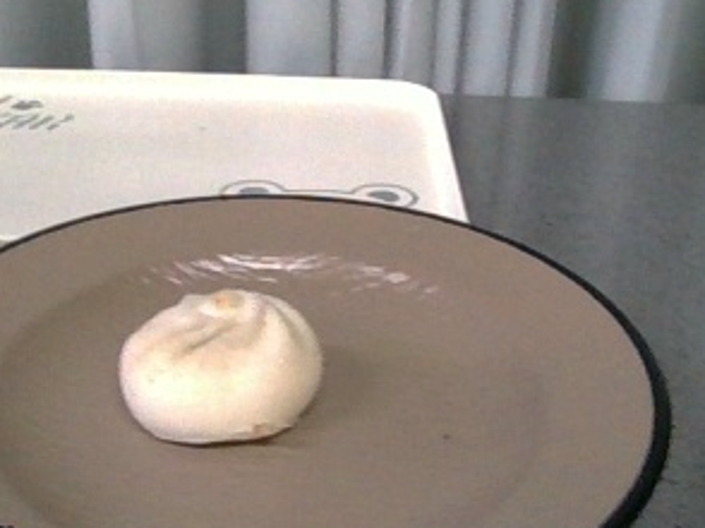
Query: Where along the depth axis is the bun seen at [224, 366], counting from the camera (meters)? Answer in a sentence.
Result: The bun seen at [224, 366] is at a depth of 0.261 m.
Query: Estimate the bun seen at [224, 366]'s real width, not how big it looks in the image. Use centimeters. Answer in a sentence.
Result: The span of the bun seen at [224, 366] from edge to edge is 5.9 cm.
